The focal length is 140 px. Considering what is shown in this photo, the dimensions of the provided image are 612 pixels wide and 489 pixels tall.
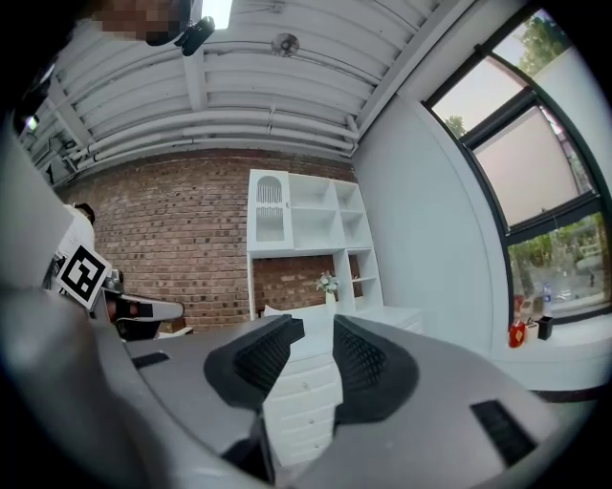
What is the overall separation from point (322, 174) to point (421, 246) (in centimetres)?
130.2

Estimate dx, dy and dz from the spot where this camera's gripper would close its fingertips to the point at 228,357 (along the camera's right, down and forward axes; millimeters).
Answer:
(-30, -2, -56)

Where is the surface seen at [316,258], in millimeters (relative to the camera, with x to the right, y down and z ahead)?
(64, 126, 1308)

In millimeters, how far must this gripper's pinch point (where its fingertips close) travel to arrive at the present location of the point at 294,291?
1120

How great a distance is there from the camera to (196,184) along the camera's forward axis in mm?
1112

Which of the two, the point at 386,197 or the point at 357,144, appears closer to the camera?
the point at 386,197

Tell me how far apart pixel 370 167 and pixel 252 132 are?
1329mm

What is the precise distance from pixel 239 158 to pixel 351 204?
1.294 meters

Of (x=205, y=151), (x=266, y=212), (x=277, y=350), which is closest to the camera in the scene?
(x=277, y=350)

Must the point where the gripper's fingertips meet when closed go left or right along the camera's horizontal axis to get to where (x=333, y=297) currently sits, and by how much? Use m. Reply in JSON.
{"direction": "right", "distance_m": 0.179}

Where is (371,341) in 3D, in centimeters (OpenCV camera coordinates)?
(3.3, 5.1, 6.5)

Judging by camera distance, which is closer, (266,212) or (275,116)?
(266,212)

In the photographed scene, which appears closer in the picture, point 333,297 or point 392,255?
point 333,297

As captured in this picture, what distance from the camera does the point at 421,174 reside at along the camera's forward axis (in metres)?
0.943

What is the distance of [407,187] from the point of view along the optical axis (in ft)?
3.530

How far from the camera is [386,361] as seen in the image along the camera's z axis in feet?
0.160

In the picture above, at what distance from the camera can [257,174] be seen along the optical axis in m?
0.992

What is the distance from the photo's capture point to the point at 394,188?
1215mm

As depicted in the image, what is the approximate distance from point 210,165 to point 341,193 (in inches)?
54.52

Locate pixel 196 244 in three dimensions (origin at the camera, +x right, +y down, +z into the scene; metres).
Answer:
(-0.930, -0.005, 1.004)

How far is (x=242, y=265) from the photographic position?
3.574 ft

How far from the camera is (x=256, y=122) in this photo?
1.156 m

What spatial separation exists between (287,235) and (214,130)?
4.250 ft

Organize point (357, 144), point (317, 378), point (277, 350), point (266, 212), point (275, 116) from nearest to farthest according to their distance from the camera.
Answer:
point (277, 350), point (317, 378), point (266, 212), point (275, 116), point (357, 144)

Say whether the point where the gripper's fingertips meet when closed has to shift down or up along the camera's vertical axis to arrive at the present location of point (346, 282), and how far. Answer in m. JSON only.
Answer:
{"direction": "down", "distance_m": 0.234}

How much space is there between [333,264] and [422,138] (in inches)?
54.91

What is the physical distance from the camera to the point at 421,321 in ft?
2.424
